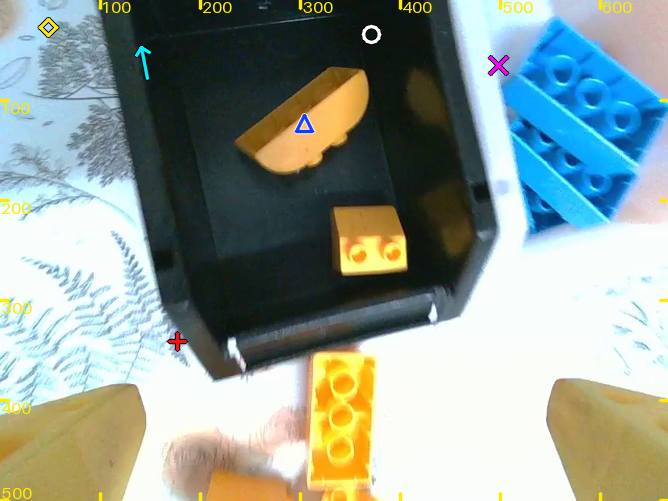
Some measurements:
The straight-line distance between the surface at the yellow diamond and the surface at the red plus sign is 0.17 meters.
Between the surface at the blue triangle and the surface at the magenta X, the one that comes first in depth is the surface at the blue triangle.
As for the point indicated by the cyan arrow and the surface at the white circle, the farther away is the surface at the white circle.
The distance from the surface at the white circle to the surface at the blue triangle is 0.07 meters.
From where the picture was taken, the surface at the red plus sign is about 0.20 meters away.
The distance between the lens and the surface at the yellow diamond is 0.20 meters.
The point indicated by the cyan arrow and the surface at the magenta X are 0.19 meters apart.
